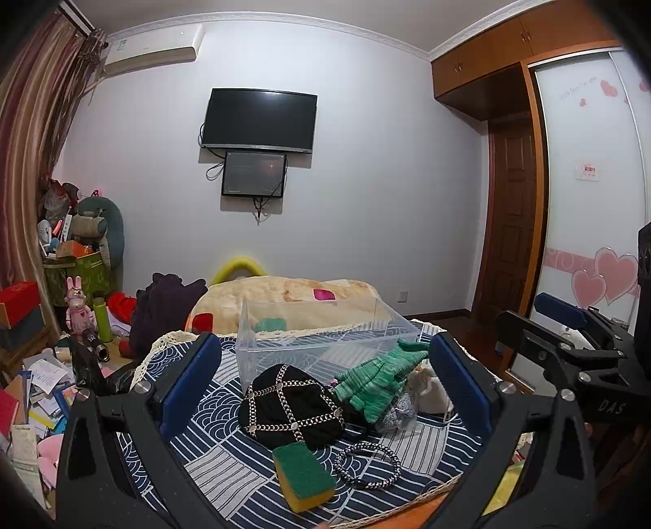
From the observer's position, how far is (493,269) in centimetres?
193.5

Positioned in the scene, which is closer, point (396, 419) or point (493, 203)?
point (396, 419)

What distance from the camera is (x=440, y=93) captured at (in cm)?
163.7

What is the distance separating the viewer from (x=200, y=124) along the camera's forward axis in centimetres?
131.9

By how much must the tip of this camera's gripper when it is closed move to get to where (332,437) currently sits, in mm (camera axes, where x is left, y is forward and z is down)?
(-7, 85, 147)

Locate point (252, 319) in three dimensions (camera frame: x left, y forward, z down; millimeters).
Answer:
(132, 425, 101)

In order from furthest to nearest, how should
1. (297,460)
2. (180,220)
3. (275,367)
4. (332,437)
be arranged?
(180,220) > (275,367) > (332,437) > (297,460)

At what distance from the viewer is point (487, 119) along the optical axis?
178.5 cm

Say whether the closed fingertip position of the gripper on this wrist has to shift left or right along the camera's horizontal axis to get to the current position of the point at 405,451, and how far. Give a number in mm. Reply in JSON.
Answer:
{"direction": "right", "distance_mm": 84}

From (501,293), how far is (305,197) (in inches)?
72.88

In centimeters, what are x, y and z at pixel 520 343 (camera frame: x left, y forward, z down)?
(-10.4, 9.9, 4.3)

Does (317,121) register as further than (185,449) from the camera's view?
Yes

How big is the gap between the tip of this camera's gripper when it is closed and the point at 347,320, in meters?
0.360

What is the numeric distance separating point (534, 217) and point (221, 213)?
2.333 metres

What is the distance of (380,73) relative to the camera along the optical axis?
5.082 ft

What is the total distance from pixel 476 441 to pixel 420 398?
0.094 metres

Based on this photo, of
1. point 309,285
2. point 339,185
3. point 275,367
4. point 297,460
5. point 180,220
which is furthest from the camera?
point 339,185

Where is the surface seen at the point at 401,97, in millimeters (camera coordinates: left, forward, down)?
(-611, 1642, -1338)

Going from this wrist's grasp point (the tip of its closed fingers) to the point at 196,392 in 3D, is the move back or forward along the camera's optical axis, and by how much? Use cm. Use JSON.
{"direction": "back", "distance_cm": 5.1}

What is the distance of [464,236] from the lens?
2.094 meters

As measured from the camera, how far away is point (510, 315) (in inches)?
4.40

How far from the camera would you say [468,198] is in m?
2.019

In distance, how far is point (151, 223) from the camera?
136.9 cm

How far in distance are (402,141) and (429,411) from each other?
75.58 inches

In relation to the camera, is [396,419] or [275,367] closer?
[396,419]

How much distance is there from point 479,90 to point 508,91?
25.5 cm

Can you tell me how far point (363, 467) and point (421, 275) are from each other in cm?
202.4
